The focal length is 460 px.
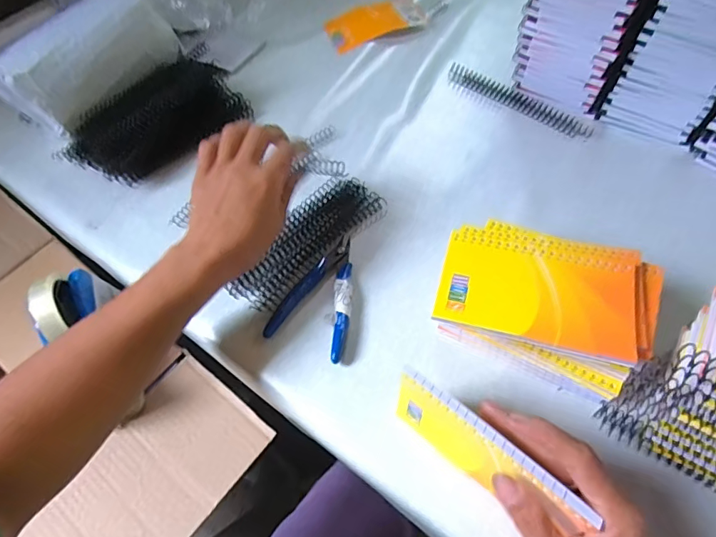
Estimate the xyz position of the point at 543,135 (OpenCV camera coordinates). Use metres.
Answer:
(0.205, -0.146, 0.509)

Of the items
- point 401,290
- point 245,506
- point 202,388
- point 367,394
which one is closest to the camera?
point 367,394

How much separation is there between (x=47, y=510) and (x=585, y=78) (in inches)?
27.00

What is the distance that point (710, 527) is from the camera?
294mm

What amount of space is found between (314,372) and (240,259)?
108 millimetres

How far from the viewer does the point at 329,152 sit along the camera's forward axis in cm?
50.8

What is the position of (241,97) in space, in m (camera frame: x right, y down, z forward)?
(-0.141, -0.207, 0.559)

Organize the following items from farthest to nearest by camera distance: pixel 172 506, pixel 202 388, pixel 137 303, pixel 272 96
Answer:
1. pixel 272 96
2. pixel 202 388
3. pixel 172 506
4. pixel 137 303

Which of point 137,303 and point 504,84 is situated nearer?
point 137,303

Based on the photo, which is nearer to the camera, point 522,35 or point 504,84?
point 522,35

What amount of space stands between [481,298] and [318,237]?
7.07 inches

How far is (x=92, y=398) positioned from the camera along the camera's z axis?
0.298 metres

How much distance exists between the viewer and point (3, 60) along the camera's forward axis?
477 millimetres

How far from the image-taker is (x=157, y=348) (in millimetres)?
331

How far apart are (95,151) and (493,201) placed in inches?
16.88

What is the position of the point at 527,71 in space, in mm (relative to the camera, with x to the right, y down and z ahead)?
(188, -218, 512)

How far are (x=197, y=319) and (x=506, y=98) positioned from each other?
420 millimetres

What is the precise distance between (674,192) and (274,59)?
0.497m

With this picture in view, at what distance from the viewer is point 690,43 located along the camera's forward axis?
0.407m

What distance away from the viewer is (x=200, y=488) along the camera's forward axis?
46.5cm

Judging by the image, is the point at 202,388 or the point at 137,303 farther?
the point at 202,388

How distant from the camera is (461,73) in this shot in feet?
1.855

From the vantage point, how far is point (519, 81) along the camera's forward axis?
527mm
